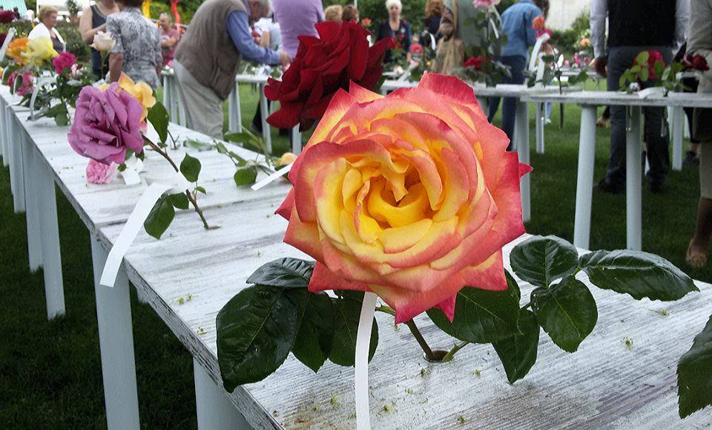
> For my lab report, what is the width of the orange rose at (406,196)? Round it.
0.12 m.
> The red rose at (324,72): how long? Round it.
0.10 m.
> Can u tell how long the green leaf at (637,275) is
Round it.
0.07 m.
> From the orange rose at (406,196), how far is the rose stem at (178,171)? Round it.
0.56 m.
